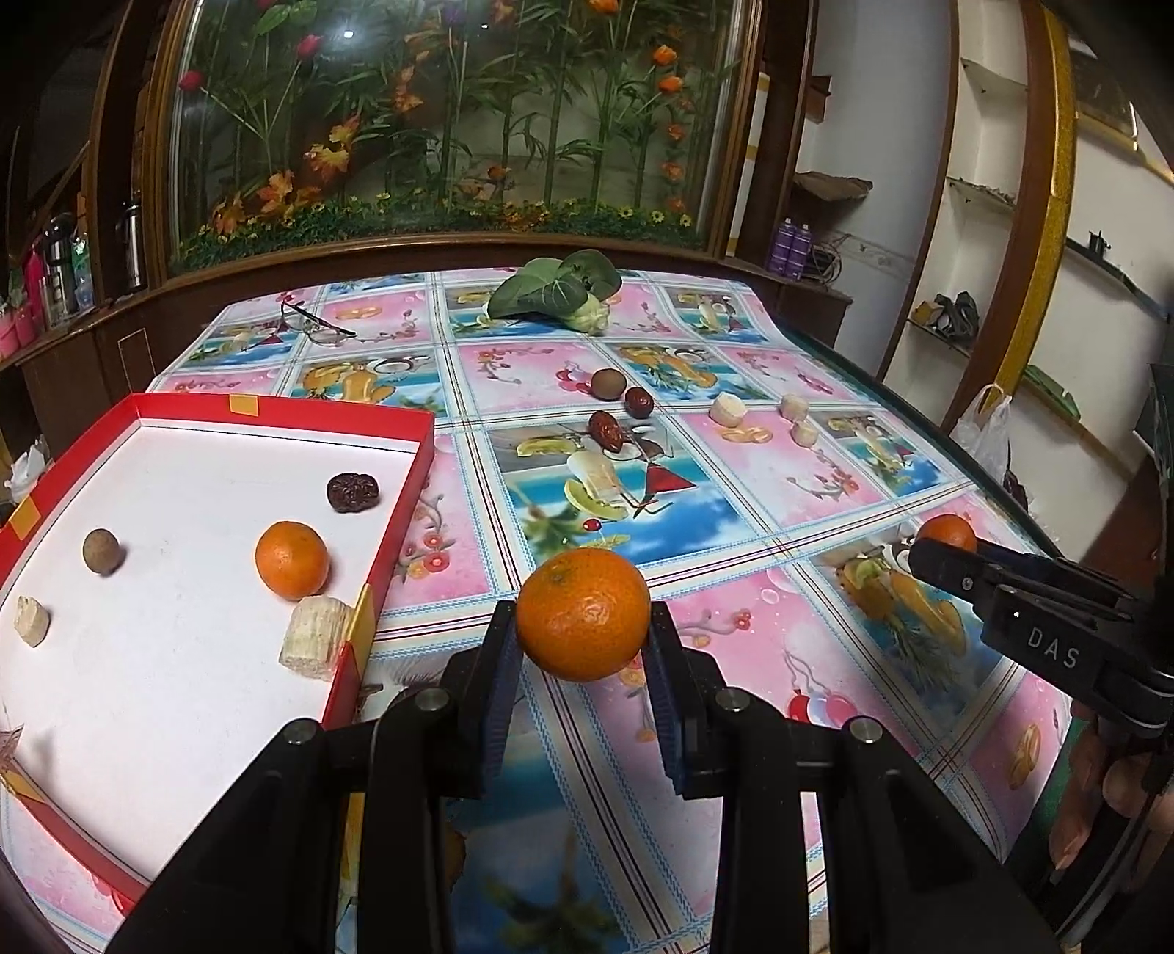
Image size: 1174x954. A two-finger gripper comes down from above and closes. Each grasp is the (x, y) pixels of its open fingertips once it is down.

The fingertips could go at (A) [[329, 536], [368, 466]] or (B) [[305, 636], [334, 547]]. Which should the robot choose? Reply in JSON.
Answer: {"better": "A", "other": "misses"}

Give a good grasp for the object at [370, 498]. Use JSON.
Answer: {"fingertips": [[338, 532], [364, 470]]}

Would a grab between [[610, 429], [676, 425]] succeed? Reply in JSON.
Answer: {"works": false, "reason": "finger_hits_object"}

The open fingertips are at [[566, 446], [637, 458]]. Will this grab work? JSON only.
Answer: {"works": false, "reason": "misses"}

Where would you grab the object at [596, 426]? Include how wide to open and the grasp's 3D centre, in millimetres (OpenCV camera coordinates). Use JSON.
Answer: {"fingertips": [[577, 440], [629, 434]], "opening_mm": 35, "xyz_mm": [14, -36, 275]}

